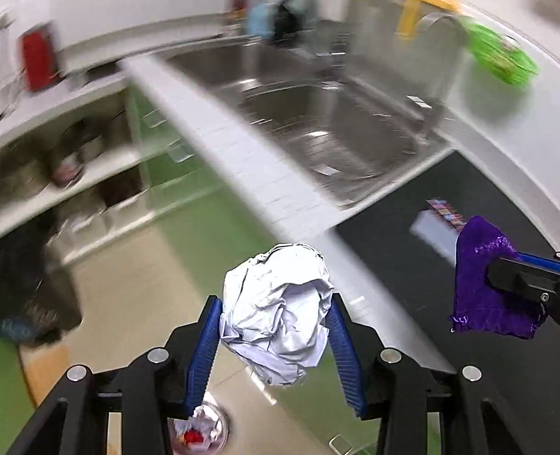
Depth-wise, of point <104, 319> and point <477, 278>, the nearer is point <477, 278>.
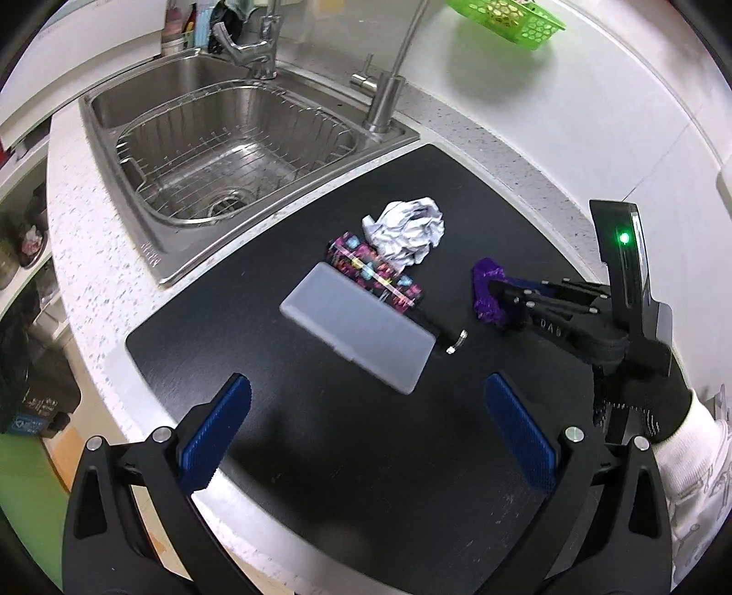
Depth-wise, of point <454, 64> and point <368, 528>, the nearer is point <368, 528>.
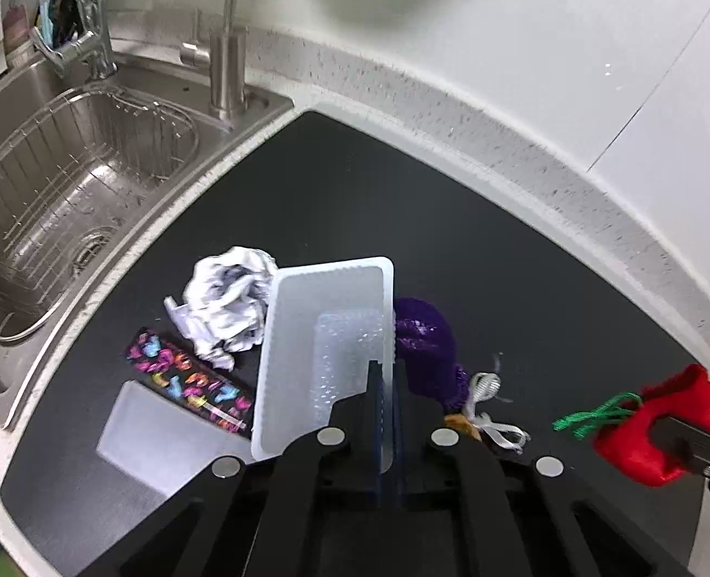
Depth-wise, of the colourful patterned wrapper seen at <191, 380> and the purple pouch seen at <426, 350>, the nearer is the colourful patterned wrapper.
